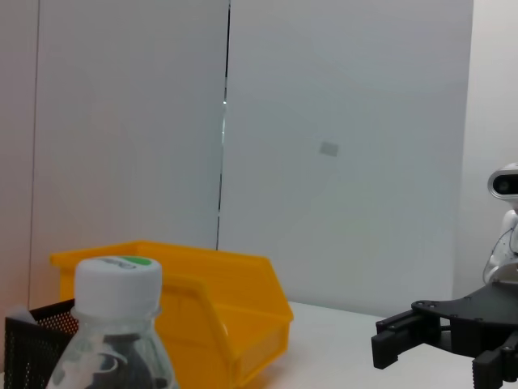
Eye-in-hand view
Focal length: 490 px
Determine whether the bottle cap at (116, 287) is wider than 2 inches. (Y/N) N
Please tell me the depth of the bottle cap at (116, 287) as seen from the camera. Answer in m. 0.174
